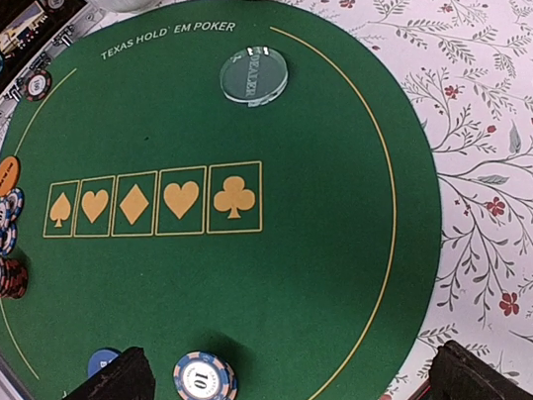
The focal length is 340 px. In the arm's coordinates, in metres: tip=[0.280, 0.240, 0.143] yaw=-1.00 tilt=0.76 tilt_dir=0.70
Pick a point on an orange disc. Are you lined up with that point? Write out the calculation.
Orange disc: pixel (6, 176)
Spot straight below the gripper: (315, 330)
Gap right in the picture ≈ -0.346 m
Gap up in the picture ≈ 0.140 m
Picture right, in the arm's axes = (cos(yaw), sin(yaw)) = (cos(-1.00), sin(-1.00)) = (0.540, -0.841)
Picture up, in the arm's axes = (-sin(yaw), cos(yaw)) = (0.841, 0.540)
Move = gap right * picture right + gap up * picture up = -0.346 * (0.540, -0.841) + 0.140 * (0.841, 0.540) = (-0.069, 0.367) m
New position = tip + move = (0.280, 0.240) + (-0.069, 0.367) = (0.211, 0.607) m
Length of the move = sqrt((-0.069)^2 + 0.367^2) = 0.373 m
Lined up (within 0.02 m)? 0.373 >= 0.02, so no
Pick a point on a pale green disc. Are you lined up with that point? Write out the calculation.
Pale green disc: pixel (253, 77)
Spot straight below the gripper: (315, 330)
Gap right in the picture ≈ -0.043 m
Gap up in the picture ≈ 0.203 m
Picture right, in the arm's axes = (cos(yaw), sin(yaw)) = (cos(-1.00), sin(-1.00)) = (0.540, -0.841)
Picture up, in the arm's axes = (-sin(yaw), cos(yaw)) = (0.841, 0.540)
Move = gap right * picture right + gap up * picture up = -0.043 * (0.540, -0.841) + 0.203 * (0.841, 0.540) = (0.148, 0.146) m
New position = tip + move = (0.280, 0.240) + (0.148, 0.146) = (0.428, 0.386) m
Length of the move = sqrt(0.148^2 + 0.146^2) = 0.208 m
Lined up (within 0.02 m)? 0.208 >= 0.02, so no
